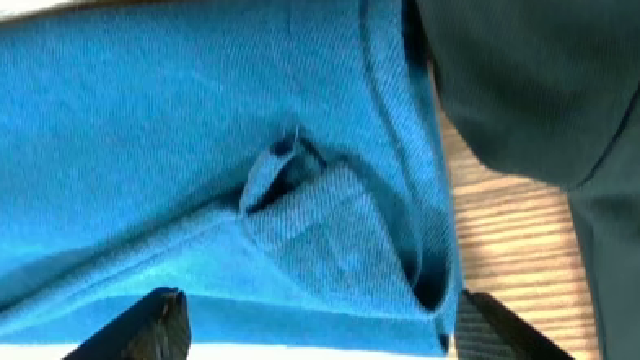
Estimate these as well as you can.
Please report the distance between the fingertips and the blue cloth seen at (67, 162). Measure in inches. Roughly is fine.
I'd put it at 5 inches.
